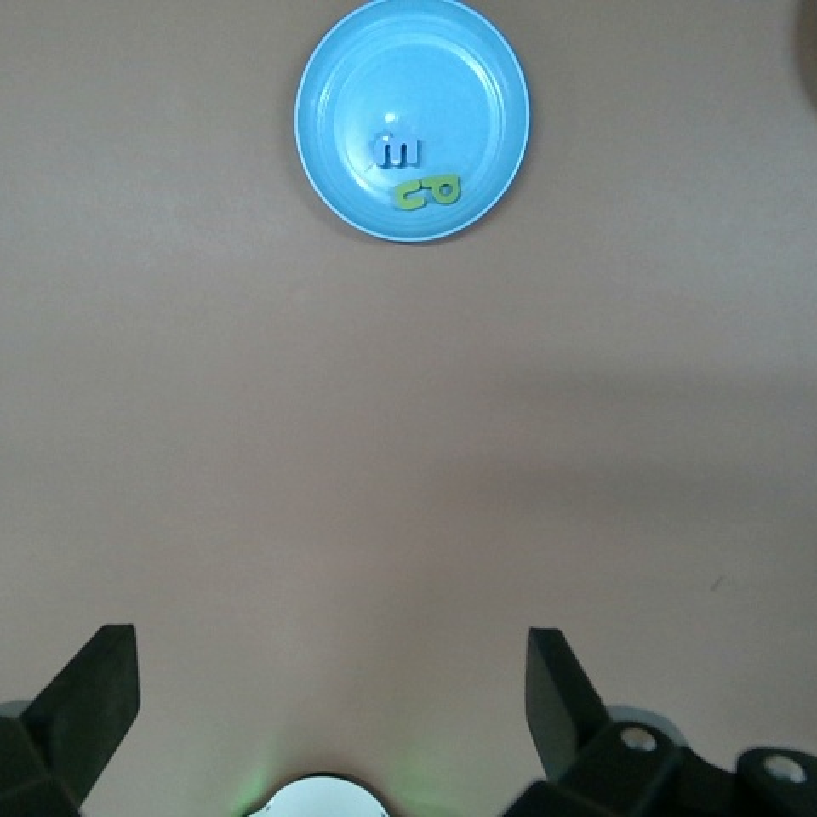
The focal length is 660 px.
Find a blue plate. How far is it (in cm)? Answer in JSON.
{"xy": [411, 101], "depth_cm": 57.2}
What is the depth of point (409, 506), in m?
0.650
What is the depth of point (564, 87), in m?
0.571
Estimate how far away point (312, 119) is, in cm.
56.7
